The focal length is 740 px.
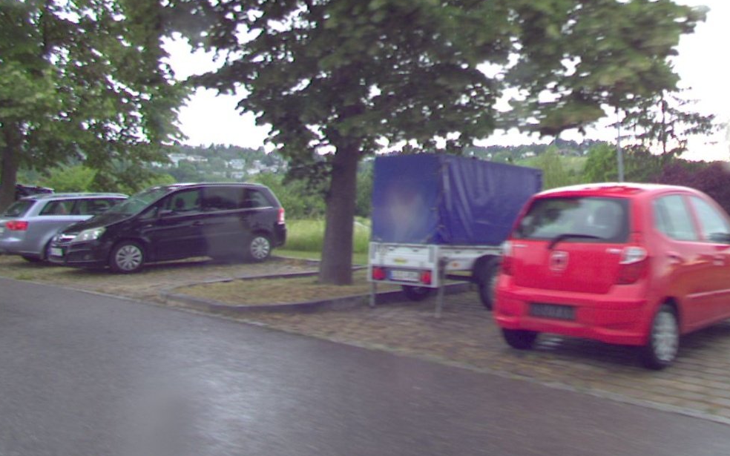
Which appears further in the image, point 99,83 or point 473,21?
point 99,83

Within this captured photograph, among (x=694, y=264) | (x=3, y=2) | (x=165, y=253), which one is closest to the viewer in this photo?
(x=694, y=264)

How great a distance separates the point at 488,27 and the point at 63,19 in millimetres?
18774

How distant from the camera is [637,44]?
777cm

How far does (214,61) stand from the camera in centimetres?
979

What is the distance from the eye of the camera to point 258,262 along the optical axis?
15.8 m

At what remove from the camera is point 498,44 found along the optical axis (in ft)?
25.6

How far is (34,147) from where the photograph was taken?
21.1 metres

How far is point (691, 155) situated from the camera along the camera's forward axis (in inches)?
2079

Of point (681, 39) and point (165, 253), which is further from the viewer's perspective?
point (165, 253)

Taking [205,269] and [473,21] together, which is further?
[205,269]

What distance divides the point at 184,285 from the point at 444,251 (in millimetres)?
5382

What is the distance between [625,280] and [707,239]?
135 centimetres

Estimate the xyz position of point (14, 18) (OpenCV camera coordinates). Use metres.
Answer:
(-8.83, -5.26, 20.17)

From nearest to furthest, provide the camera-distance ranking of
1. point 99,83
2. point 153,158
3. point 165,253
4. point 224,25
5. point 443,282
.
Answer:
point 443,282
point 224,25
point 165,253
point 99,83
point 153,158

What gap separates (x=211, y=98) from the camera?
10014 mm

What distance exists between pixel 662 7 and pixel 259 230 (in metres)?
10.1

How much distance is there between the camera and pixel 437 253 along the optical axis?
28.1 feet

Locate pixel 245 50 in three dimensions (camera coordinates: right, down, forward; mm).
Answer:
(-1583, -2343, 10213)

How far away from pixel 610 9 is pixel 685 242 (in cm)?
314

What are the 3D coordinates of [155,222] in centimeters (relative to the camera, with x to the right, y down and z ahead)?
(-378, -13, 1444)

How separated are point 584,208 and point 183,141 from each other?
18.1m

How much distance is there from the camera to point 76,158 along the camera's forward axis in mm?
22039
